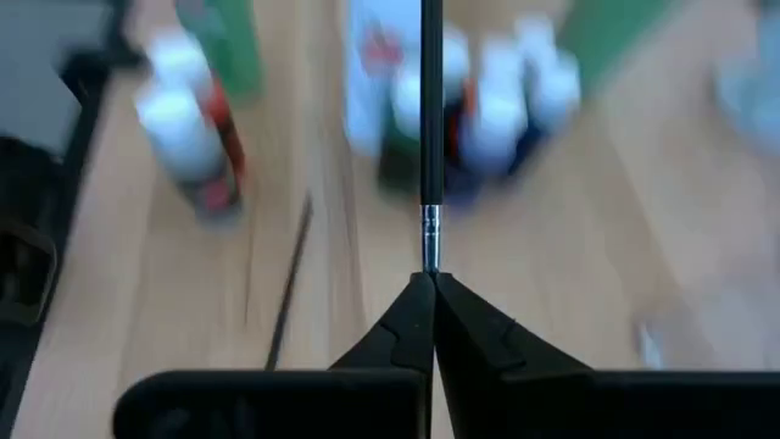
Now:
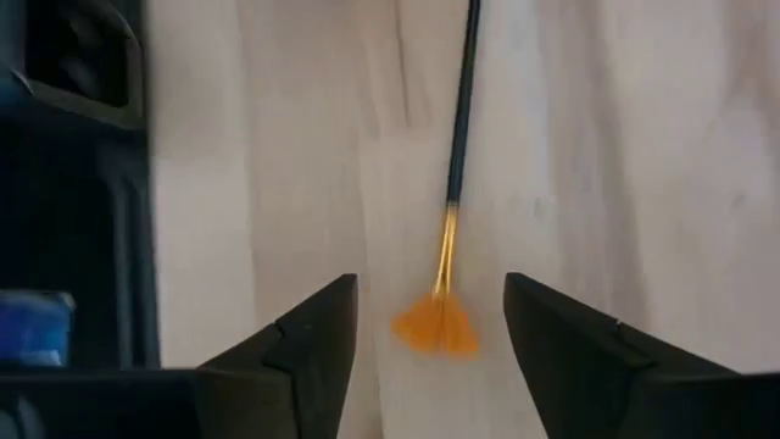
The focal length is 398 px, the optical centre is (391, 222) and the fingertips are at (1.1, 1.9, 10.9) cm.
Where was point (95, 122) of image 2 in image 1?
[6, 318]
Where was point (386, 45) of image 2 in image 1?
[238, 279]
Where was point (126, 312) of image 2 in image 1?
out of view
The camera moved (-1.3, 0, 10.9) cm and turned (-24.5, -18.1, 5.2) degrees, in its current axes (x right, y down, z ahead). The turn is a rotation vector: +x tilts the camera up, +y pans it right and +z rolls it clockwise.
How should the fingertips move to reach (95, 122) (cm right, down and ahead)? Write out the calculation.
Same point in image 1: (6, 318)
Lens distortion: small
Without the rotation = (6, 318) rotated by (24.5, 18.1, -5.2) degrees = (203, 165)
Shift in x = 203 - 95 = 108 px
Pixels from centre = 203 - 391 = -188 px
Depth = (focal length * move right - pixels from centre * move ahead) / shift = (398 * (-1.3) - (-188) * 10.9) / 108 = (-517.4 - (-2049.2)) / 108 = 1531.8 / 108 = 14.2 cm
Right of the camera = (x - centre x) * depth / focal length = (95 - 391) * 14.2 / 398 = -10.6 cm
Down from the camera = (y - centre y) * depth / focal length = (122 - 222) * 14.2 / 398 = -3.6 cm
Offset = (right, down, depth) - fingertips = (-10.6, -3.6, 14.2) - (1.1, 1.9, 10.9) = (-11.7, -5.5, 3.3) cm
Between the fingers? no
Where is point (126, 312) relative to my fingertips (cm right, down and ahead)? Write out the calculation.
Same point in image 1: out of view, so can't triangulate
Depth by eye: about 15.8 cm
Right of the camera: about -10.7 cm
Down from the camera: about 3.6 cm
Offset = (right, down, depth) - fingertips = (-10.7, 3.6, 15.8) - (1.1, 1.9, 10.9) = (-11.8, 1.7, 4.9) cm
Between the fingers? no
